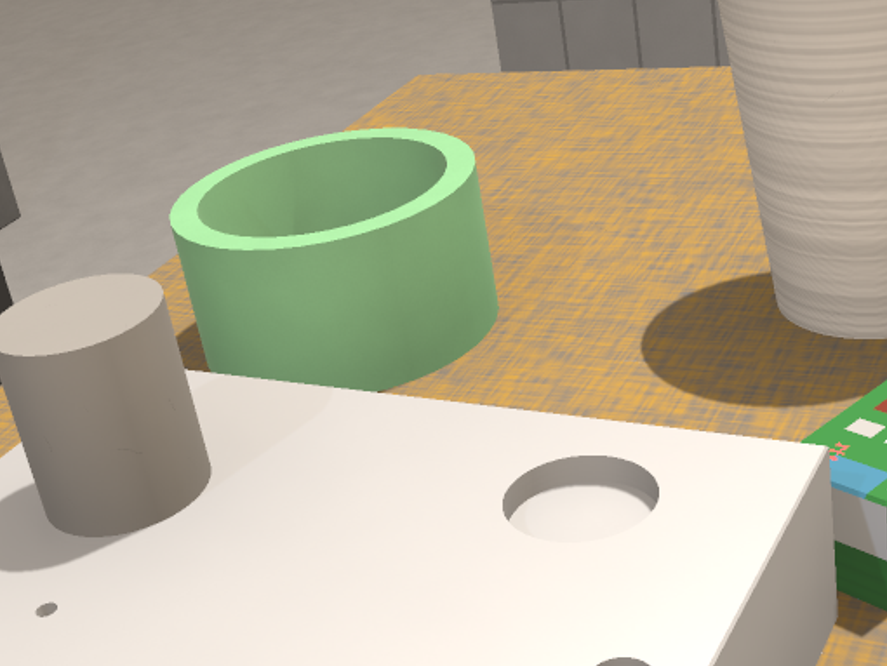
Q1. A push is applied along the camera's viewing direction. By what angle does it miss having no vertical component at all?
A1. 26 degrees

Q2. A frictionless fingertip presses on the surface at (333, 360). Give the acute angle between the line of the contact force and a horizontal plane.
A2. 0 degrees

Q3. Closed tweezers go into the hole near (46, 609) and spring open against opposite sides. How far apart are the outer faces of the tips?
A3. 0.004m

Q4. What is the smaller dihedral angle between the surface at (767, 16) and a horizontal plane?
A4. 84 degrees

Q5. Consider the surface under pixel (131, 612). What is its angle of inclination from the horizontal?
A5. 0 degrees

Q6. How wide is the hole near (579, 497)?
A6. 0.030m

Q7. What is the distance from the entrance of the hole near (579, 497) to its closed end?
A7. 0.006m

